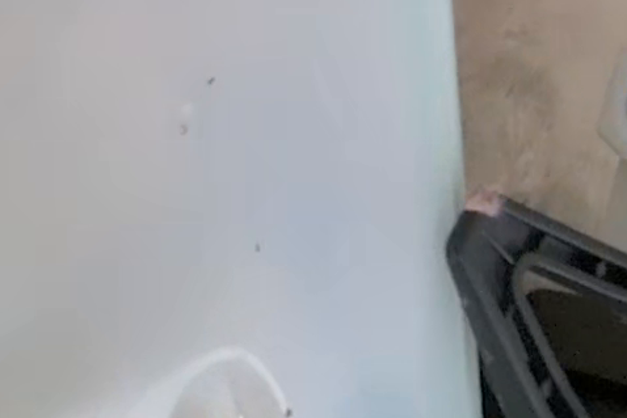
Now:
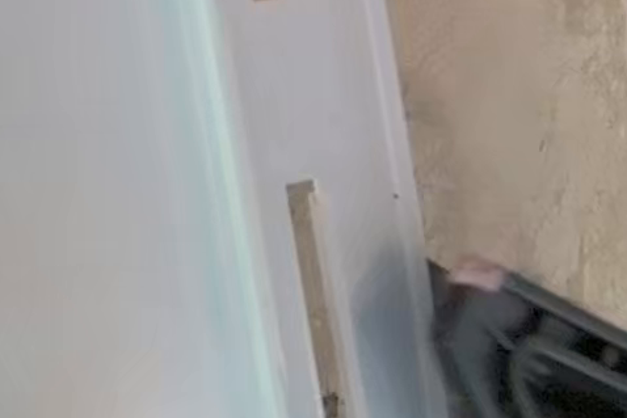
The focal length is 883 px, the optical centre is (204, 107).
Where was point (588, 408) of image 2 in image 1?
moved
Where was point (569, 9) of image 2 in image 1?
out of view
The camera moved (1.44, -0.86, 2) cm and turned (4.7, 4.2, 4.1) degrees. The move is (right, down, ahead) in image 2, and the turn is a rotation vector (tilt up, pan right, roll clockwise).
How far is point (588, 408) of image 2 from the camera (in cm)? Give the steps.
Same point in image 1: it moved, so can't triangulate
Depth by eye ~ 15.4 cm
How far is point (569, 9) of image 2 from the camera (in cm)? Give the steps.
Same point in image 1: out of view, so can't triangulate
Depth by eye ~ 37.0 cm
